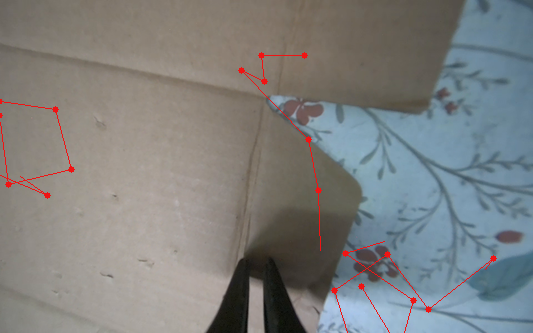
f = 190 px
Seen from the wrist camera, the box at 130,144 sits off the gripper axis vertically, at 53 mm up.
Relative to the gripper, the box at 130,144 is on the left.
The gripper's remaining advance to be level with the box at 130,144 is 25 mm.
